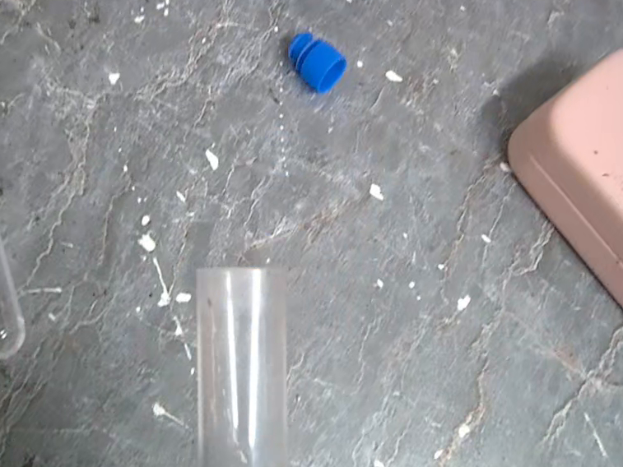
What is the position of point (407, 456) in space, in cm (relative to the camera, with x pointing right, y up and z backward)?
(2.9, -6.5, -18.1)

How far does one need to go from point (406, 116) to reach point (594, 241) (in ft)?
0.263

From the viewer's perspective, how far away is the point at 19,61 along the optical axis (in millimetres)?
180

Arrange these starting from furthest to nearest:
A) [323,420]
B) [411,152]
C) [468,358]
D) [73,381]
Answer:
1. [411,152]
2. [468,358]
3. [323,420]
4. [73,381]

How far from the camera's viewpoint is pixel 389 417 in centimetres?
18.3

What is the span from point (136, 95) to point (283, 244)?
7.2 centimetres

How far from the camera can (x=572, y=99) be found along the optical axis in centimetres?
21.2

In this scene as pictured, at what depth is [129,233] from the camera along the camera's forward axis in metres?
0.174

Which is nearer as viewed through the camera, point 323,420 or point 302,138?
point 323,420

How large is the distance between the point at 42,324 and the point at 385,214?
12.2 centimetres

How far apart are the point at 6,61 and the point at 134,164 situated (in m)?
0.057

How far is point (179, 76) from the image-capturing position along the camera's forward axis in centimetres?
19.8

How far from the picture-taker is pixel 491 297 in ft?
0.687

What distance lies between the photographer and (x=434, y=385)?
0.629 ft

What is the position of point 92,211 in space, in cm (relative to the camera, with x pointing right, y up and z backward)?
(-7.2, 0.7, -17.2)

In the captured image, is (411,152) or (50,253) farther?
(411,152)

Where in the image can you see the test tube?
[240, 371]

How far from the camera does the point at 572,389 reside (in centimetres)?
20.7
